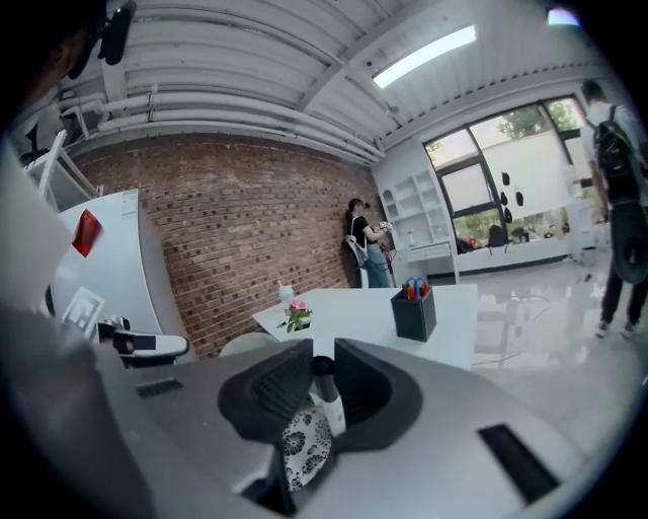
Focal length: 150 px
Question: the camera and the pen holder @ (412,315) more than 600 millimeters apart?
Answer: No.

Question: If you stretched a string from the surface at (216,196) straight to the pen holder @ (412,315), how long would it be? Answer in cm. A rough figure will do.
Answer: 154 centimeters.

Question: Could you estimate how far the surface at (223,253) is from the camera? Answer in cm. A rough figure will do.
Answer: 109 centimeters.

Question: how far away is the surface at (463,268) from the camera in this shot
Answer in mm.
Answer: 2104 millimeters.

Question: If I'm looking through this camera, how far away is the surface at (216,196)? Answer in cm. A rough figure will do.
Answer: 109 centimeters.

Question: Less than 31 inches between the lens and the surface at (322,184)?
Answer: No.

